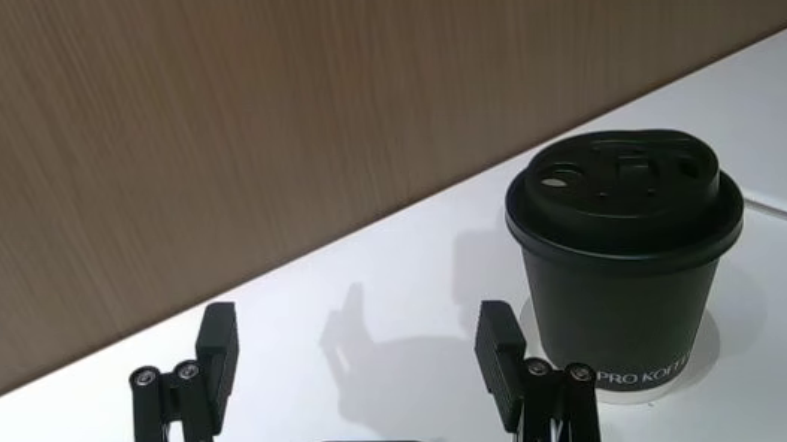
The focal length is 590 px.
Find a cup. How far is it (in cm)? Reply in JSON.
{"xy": [624, 257], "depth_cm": 20.4}
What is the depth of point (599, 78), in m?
0.502
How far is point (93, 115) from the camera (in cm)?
32.9
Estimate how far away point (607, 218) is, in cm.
20.6
